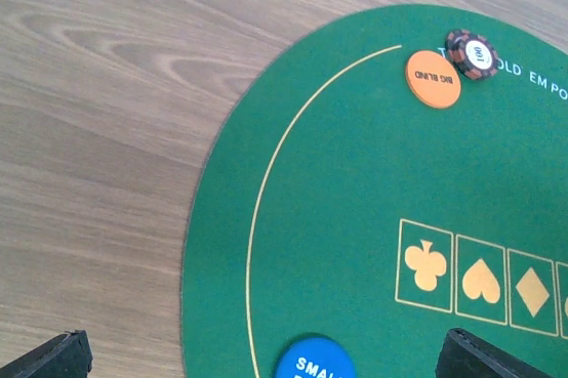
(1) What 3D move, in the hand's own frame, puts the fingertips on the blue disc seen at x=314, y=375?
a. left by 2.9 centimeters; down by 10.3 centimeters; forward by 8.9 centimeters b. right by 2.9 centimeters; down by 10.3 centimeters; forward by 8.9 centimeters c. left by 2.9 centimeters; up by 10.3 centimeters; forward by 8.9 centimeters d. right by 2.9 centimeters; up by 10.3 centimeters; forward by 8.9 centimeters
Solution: b.
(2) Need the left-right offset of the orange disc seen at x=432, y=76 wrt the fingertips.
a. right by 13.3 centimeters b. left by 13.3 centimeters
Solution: a.
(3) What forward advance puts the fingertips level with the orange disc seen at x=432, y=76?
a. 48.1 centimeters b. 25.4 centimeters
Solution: b.
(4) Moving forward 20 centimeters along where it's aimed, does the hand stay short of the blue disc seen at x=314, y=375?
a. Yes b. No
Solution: b.
